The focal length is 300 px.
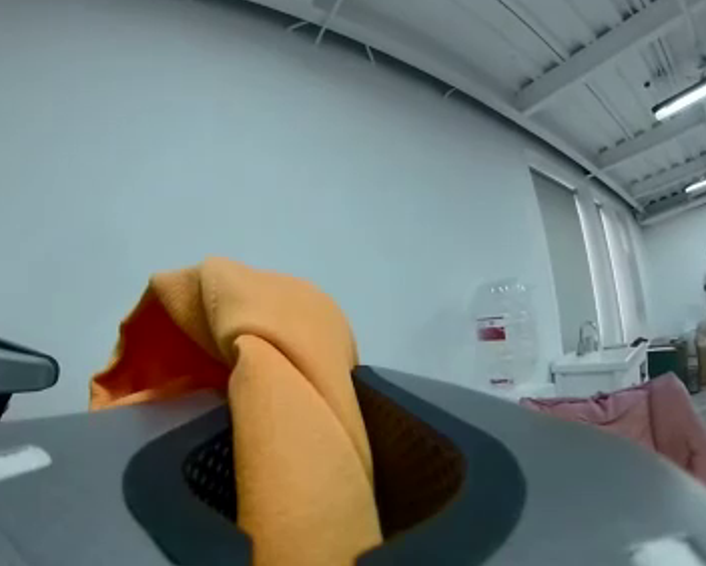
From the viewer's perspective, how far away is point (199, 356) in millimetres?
120

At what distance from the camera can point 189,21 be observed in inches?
38.97

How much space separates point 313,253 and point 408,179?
0.687m

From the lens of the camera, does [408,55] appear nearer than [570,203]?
Yes

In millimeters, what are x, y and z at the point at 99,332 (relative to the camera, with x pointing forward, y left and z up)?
(763, 756, -180)

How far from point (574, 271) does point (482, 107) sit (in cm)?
177.0

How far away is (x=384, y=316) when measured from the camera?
4.215 ft

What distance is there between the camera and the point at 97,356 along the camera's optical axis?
29.54 inches

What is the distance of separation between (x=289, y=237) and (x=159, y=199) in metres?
0.491

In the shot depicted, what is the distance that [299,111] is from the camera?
1229mm

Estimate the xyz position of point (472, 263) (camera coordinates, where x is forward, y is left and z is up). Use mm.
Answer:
(1625, -658, 92)

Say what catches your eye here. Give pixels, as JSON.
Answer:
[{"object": "cloth", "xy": [289, 498]}]

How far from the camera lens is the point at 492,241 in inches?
69.34

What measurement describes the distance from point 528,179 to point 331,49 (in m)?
1.829

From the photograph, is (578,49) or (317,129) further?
(578,49)

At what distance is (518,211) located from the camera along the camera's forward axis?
6.551ft

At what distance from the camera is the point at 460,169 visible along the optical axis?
1.736 metres

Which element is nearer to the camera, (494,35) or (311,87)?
(311,87)
